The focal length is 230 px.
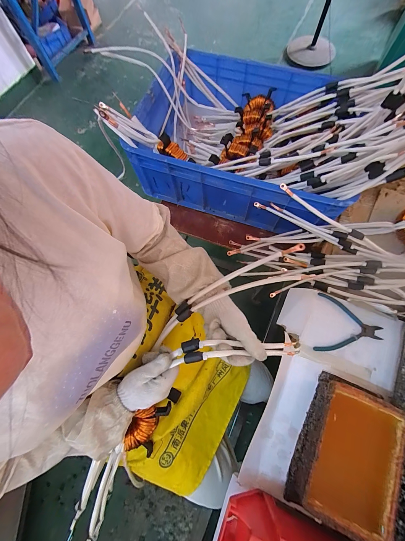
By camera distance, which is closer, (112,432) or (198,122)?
(112,432)

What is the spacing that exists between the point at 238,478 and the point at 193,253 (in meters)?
0.414

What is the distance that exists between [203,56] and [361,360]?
0.933 m

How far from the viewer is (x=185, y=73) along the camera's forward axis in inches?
29.08

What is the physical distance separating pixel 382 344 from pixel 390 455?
193 millimetres

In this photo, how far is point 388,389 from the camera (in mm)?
453

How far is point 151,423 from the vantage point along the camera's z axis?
1.431 feet

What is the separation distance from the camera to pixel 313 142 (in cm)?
58.4

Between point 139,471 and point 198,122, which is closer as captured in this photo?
point 139,471

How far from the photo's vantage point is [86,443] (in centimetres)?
34.1

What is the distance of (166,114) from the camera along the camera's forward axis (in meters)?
0.747

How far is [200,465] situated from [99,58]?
2.953 meters

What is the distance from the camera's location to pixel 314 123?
2.054 feet

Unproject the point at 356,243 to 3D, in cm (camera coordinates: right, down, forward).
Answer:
(35.4, -6.3, 52.2)

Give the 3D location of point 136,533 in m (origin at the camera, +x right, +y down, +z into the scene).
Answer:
(-0.290, 1.156, 0.998)

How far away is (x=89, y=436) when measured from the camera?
34.3 cm

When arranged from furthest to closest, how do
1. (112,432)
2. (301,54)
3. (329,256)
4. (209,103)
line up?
(301,54) → (209,103) → (329,256) → (112,432)

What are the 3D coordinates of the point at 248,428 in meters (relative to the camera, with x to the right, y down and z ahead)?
(0.221, 0.749, 1.078)

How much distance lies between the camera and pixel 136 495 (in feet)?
3.469

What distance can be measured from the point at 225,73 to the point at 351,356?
34.27 inches

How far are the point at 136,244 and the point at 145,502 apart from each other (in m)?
1.276

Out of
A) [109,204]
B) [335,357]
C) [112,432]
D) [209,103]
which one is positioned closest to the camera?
[109,204]
